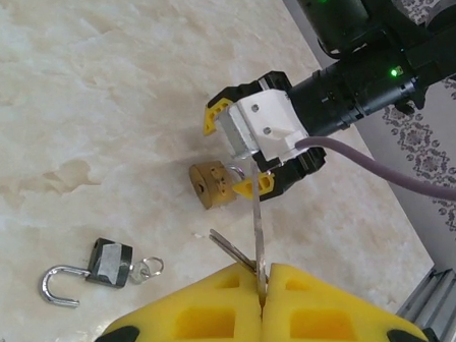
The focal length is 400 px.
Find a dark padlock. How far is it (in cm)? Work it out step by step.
Pixel: (109, 266)
Edge pixels: (105, 284), (115, 242)
Size in the image = √((115 - 105)² + (284 - 242)²) = 43 px
True size ≈ 3.1 cm
Distance = focal length × true size / size in the image = 400 × 3.1 / 43 = 28.8 cm
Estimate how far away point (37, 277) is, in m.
0.27
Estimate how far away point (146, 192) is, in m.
0.37
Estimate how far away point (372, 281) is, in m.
0.56
